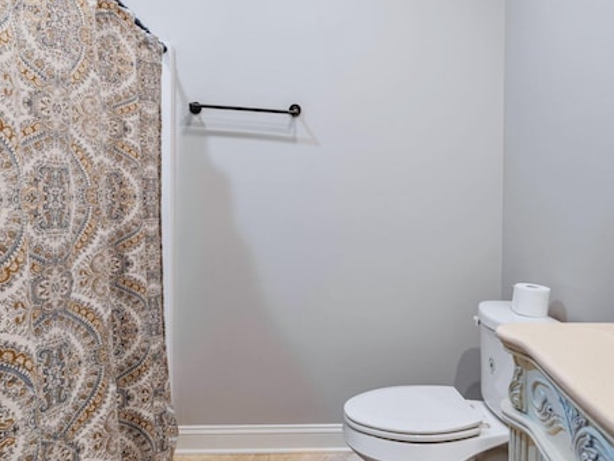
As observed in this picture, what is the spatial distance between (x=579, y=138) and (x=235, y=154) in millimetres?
1258

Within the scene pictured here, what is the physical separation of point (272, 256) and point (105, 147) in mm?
834

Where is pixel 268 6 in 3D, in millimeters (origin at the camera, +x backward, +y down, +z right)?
(-1609, -951, -162)

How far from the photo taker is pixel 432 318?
1.71 meters

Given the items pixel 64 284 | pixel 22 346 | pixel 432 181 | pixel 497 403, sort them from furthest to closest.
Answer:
1. pixel 432 181
2. pixel 497 403
3. pixel 64 284
4. pixel 22 346

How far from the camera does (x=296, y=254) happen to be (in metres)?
1.72

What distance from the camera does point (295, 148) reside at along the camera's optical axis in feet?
5.49

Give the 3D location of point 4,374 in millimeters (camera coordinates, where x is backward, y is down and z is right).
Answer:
(-738, 249, -529)

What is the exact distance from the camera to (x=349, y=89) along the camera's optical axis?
1.64 meters

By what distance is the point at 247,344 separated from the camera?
176 cm

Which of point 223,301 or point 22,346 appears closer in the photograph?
point 22,346

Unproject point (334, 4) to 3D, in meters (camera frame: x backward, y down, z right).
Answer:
(-1.60, -0.96, 0.12)

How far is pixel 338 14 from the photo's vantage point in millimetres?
1601

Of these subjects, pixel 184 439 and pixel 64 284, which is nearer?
pixel 64 284

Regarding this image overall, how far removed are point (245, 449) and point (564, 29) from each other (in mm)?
2020

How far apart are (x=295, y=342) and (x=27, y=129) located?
1.28 metres

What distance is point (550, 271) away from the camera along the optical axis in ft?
4.35

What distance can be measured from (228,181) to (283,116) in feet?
1.19

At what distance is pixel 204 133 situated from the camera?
169 cm

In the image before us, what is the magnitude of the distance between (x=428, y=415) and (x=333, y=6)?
159 centimetres

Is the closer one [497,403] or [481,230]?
[497,403]

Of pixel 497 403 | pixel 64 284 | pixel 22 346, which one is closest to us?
pixel 22 346

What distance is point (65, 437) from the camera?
3.09 ft
